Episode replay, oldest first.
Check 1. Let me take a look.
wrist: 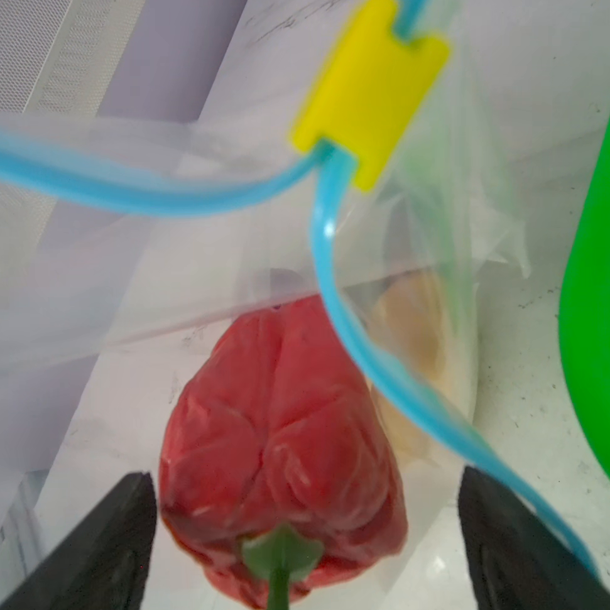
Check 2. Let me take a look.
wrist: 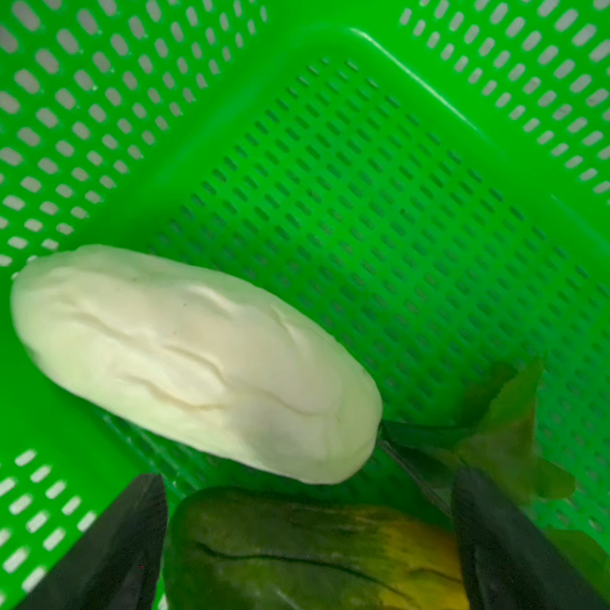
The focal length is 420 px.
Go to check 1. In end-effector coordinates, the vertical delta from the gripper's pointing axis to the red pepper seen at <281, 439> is 6 mm up.
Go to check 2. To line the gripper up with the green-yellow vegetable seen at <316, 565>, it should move 5 mm right and 51 mm down.
